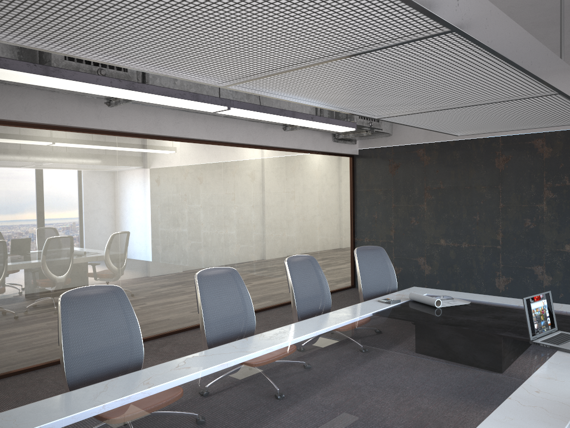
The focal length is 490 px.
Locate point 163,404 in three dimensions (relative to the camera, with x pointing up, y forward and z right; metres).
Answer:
(-0.86, 2.23, -0.55)

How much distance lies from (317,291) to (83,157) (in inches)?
115

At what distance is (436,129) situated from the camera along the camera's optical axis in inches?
188

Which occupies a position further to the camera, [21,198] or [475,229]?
[475,229]

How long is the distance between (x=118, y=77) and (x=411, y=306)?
305cm

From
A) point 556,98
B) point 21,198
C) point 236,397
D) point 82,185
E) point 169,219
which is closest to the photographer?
point 236,397

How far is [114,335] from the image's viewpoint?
2864 millimetres

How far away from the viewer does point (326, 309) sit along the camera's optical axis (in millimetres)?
4345

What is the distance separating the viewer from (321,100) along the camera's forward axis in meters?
3.27

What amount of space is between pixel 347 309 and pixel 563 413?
208cm

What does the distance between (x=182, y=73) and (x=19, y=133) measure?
3055mm

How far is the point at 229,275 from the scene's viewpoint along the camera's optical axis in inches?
143

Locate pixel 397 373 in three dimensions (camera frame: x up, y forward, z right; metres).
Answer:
(-0.83, 2.57, 0.58)

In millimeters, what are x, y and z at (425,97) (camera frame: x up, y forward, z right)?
(765, 3238, 922)

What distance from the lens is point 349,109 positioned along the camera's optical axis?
12.0ft

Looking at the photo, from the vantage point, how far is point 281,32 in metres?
1.93

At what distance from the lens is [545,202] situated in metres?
6.94

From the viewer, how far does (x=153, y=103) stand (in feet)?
17.0

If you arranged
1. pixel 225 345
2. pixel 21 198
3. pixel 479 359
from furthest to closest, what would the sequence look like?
pixel 21 198 → pixel 225 345 → pixel 479 359

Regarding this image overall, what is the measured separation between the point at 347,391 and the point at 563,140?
5955 millimetres

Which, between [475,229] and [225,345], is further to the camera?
[475,229]

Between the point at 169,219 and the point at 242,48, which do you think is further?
the point at 169,219

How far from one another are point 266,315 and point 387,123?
11.7ft
